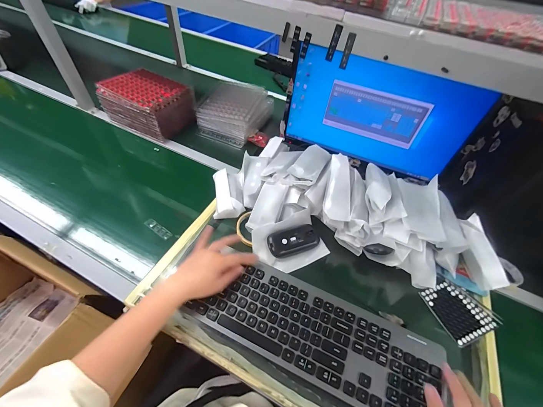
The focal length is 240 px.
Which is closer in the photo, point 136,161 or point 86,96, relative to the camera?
point 86,96

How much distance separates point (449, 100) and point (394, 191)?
29.8 cm

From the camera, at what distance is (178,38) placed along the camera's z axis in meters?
1.196

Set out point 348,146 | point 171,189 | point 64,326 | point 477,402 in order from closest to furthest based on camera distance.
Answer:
point 477,402, point 64,326, point 348,146, point 171,189

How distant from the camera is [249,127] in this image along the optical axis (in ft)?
2.811

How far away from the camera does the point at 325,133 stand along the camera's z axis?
755 mm

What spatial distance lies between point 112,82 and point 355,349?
1051mm

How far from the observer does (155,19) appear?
7.120 ft

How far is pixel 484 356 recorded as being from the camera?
1.327 ft

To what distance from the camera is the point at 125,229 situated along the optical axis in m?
1.609

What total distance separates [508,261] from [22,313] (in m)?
1.331

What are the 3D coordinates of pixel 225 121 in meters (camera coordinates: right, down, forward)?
(-0.168, -0.296, 0.864)

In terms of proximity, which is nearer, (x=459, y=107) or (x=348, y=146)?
(x=459, y=107)

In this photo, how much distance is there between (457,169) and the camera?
631 mm

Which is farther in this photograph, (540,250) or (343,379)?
(540,250)

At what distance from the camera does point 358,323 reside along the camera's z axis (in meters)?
0.401

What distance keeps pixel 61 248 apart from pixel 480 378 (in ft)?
2.836

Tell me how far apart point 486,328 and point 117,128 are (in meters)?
1.194

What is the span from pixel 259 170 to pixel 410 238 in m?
0.347

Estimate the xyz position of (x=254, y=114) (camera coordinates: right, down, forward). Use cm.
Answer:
(-6.3, -32.6, 88.0)

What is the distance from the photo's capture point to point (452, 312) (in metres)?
0.442

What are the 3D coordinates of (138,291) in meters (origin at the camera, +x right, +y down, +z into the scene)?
(-0.235, 0.155, 0.423)

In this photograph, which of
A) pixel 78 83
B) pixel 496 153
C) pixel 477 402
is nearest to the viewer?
pixel 477 402
